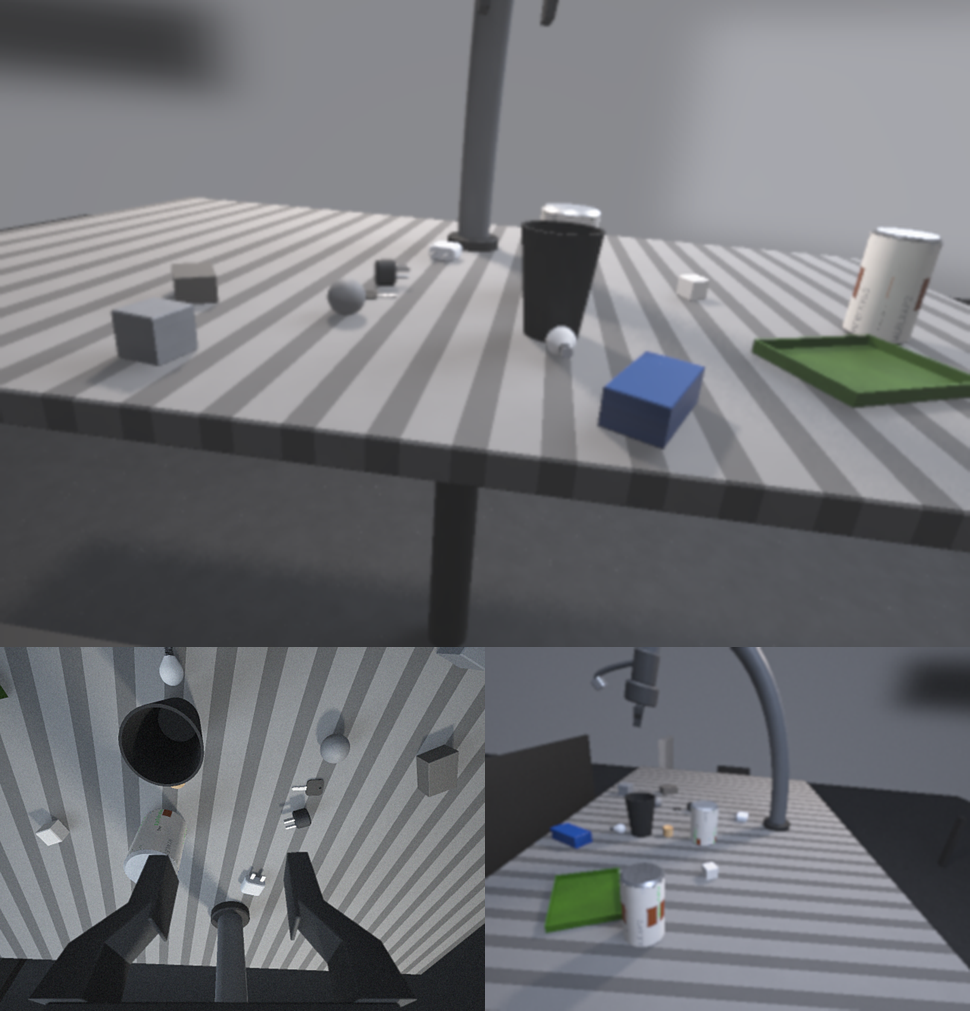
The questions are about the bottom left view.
The charger at (299,819) lies ahead of the gripper tips, along the gripper axis, by 233 mm.
Projected onto the approach axis, the distance from the fingertips to the key at (312,787) comes to 269 mm.
The bulb at (170,668) lies roughly 275 mm from the fingertips.
The lateral offset of the charger at (299,819) from the gripper fingertips is 96 mm to the right.
